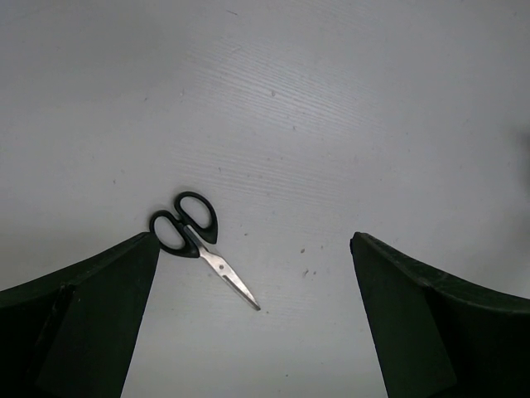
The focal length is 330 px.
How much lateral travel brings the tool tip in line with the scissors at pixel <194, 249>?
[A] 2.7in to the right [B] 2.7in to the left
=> B
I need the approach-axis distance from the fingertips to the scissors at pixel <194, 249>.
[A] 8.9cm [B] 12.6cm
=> A
